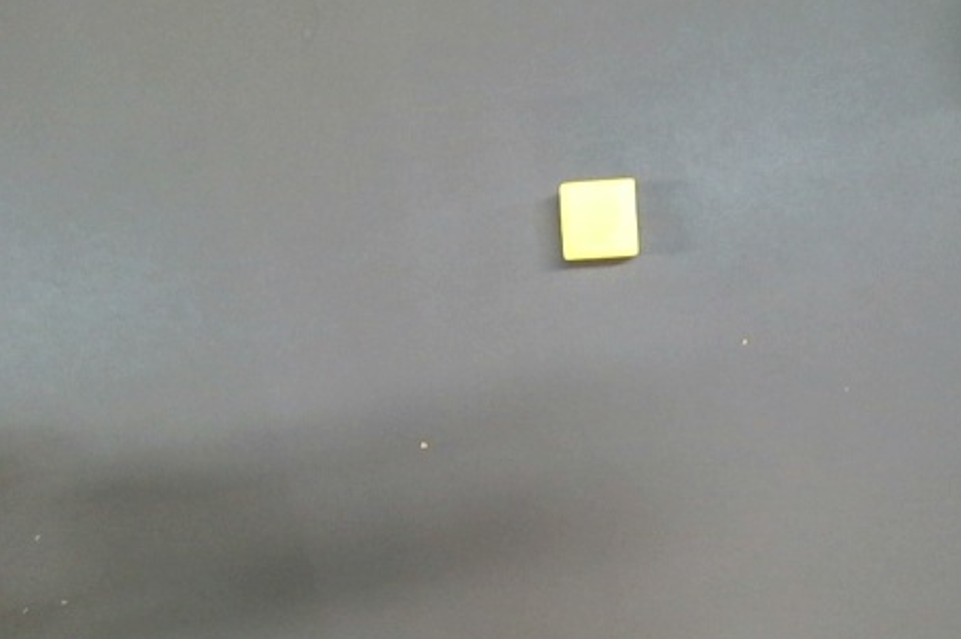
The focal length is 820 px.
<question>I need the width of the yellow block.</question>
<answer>Approximately 4.9 centimetres.</answer>
